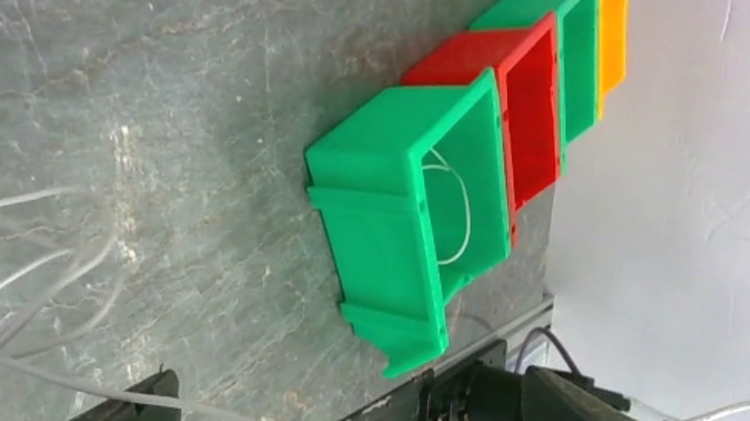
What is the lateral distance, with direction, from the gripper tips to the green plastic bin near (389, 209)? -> right by 0.022 m
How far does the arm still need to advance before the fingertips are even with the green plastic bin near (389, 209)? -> 0.173 m
